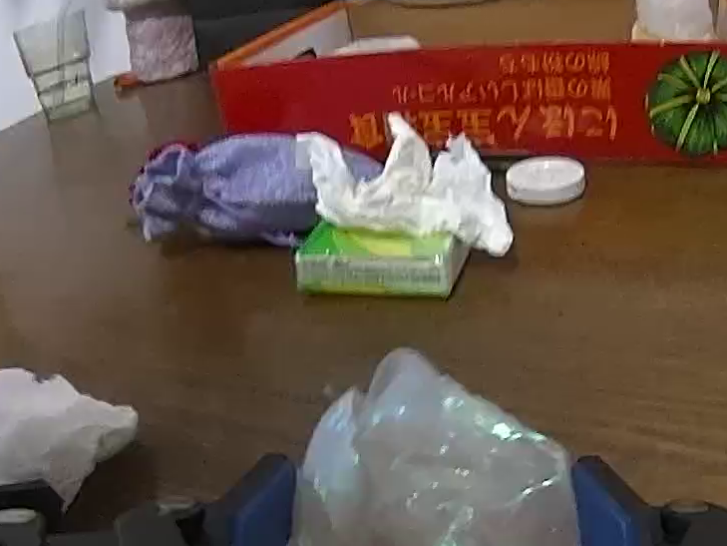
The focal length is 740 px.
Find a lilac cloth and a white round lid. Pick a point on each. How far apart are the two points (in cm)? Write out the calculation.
Lilac cloth: at (241, 186), depth ≈ 33.7 cm
White round lid: at (541, 182), depth ≈ 35.8 cm
Difference in the image plane ≈ 14.2 cm
Depth difference = 35.8 - 33.7 = 2.1 cm
Total distance = √(difference in the image plane² + depth difference²) = √(14.2² + 2.1²) = 14.4 cm
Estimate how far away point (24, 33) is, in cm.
65.7
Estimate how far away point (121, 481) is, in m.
0.219
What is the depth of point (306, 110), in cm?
41.9
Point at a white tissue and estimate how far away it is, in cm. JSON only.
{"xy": [419, 195], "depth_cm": 29.8}
